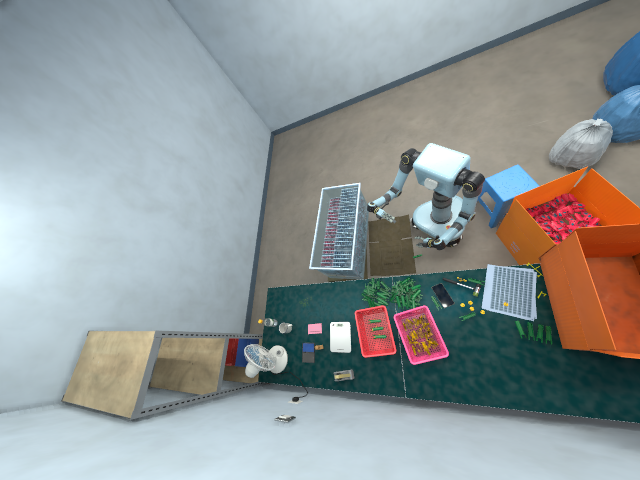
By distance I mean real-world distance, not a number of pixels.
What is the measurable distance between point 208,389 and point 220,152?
9.015 feet

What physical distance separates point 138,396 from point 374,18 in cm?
425.1

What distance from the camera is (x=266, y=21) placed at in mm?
2864

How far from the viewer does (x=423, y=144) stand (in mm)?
2980

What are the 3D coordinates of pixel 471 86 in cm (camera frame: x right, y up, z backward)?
(199.8, 202.4, -299.8)

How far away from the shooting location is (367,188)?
309.6 centimetres

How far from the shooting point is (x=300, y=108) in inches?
155.12

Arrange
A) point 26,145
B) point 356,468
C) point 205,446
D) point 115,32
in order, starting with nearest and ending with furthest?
1. point 356,468
2. point 205,446
3. point 26,145
4. point 115,32

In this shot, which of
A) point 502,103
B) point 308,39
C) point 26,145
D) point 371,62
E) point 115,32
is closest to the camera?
point 26,145

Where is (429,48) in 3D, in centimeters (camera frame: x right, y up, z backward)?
(149.6, 261.6, -310.5)

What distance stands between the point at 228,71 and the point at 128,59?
1.534 meters

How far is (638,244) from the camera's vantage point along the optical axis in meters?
1.137

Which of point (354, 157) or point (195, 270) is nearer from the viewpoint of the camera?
point (195, 270)

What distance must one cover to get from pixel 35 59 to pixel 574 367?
3914mm

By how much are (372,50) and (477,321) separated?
3.568 m

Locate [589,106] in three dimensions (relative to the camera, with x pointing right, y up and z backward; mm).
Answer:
(2754, 1364, -2323)

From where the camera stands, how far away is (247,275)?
3.192 metres

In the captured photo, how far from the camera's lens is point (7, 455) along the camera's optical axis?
82.4cm

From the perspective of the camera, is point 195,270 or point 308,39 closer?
point 195,270

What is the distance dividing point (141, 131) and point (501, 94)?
13.273 feet

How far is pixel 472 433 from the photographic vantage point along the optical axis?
108.1 cm

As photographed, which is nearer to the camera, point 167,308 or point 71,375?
point 71,375

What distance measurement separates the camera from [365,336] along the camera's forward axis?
170.0 centimetres
